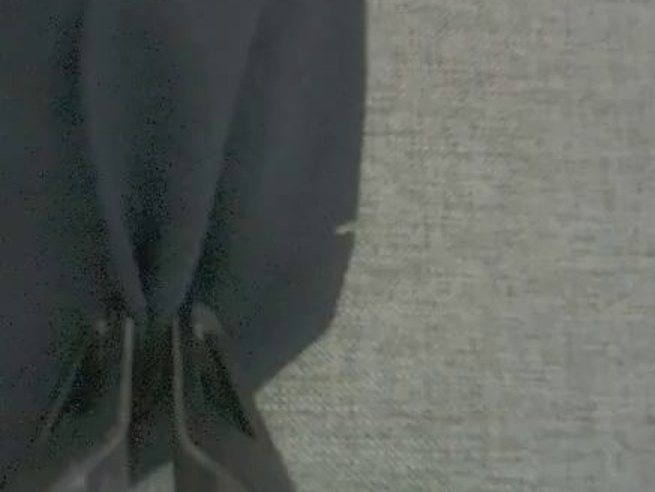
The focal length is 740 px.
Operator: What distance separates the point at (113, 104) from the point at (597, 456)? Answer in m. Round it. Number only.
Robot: 0.09
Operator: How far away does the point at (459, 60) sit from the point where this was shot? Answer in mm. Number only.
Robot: 134
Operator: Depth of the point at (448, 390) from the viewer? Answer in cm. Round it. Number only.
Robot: 12
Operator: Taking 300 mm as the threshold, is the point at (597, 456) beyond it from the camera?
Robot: no
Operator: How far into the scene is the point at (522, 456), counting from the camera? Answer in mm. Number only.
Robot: 124
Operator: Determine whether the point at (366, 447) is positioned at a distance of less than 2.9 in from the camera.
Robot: no
